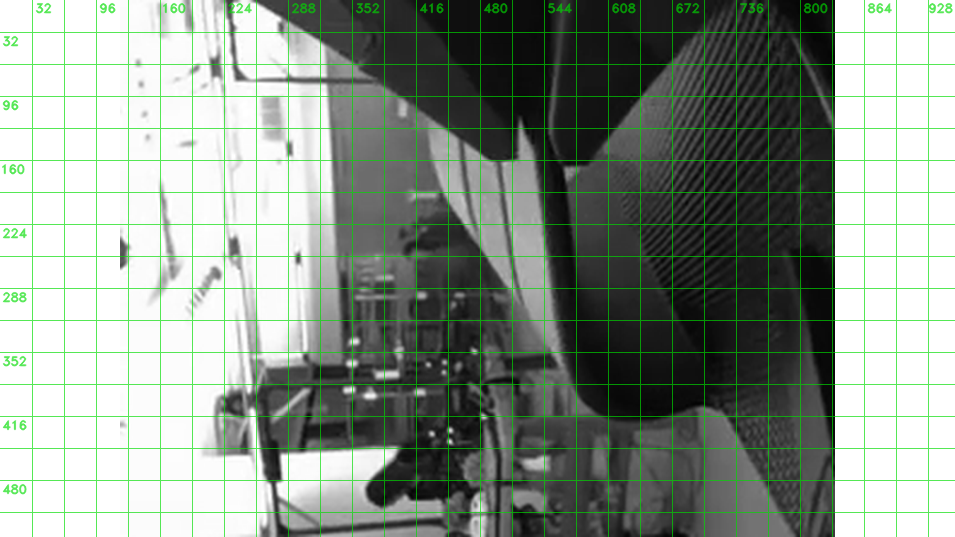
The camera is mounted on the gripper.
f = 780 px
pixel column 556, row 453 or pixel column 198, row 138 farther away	pixel column 198, row 138
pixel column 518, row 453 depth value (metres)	3.4
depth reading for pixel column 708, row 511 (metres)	3.3
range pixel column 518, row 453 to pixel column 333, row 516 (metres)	1.7
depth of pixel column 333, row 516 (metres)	4.6
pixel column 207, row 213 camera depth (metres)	4.6
